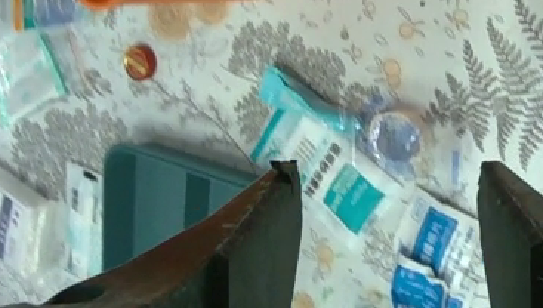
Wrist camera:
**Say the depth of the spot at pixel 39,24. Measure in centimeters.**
The camera is 55.0 cm from the spot at pixel 39,24.

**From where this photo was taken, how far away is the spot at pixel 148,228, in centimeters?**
Around 52.2 cm.

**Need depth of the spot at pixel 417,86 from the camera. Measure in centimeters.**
Depth: 35.9 cm.

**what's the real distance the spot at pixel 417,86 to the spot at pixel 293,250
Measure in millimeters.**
That's roughly 241 mm.

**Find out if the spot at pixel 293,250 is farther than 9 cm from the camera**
yes

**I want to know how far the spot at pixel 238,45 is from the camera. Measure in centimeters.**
43.4 cm.

